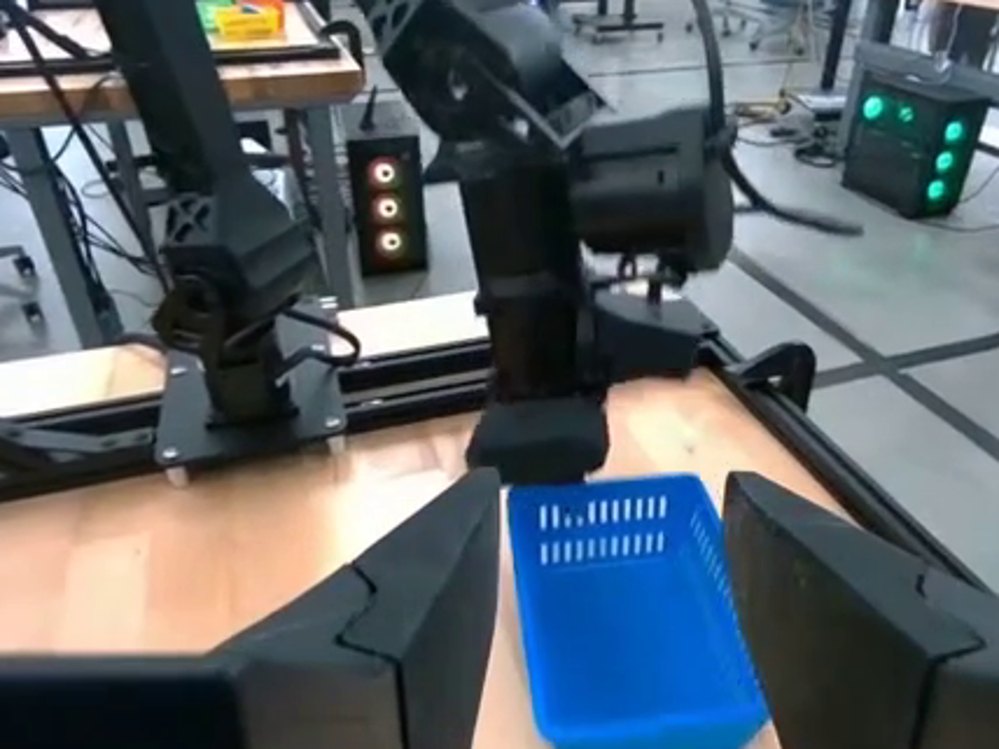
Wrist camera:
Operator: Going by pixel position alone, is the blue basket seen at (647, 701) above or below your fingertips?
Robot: below
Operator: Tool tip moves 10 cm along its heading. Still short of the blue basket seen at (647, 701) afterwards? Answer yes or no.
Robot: yes
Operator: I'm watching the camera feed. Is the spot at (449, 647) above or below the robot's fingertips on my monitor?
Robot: below
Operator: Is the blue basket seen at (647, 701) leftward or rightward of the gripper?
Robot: right
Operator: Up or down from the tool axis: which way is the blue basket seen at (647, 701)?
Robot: down
